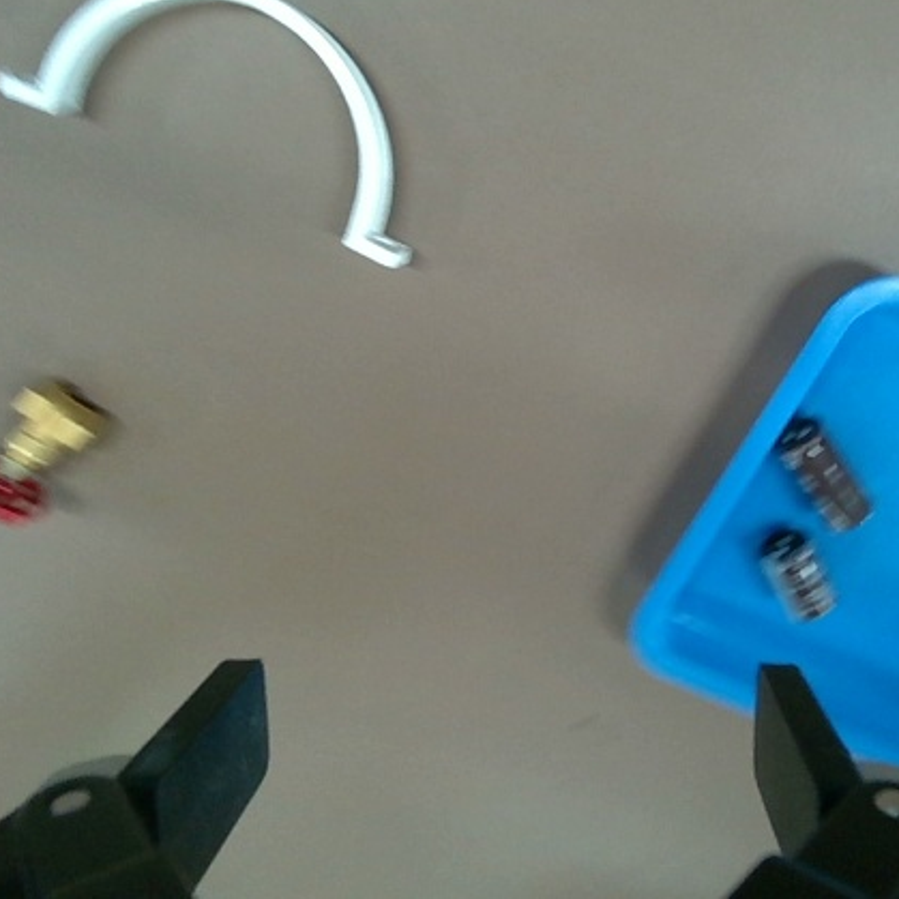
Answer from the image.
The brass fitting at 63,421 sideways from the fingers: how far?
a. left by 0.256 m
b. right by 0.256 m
a
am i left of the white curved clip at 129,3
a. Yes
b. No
b
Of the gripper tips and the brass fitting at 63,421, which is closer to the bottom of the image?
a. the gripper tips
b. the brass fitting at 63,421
a
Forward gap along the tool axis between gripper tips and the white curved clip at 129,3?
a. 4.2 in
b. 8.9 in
b
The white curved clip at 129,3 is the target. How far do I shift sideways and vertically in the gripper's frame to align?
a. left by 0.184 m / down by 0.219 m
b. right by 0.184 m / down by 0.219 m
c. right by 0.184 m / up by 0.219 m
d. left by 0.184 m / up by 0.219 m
d
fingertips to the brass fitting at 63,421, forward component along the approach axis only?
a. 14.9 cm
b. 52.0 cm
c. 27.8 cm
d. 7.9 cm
c
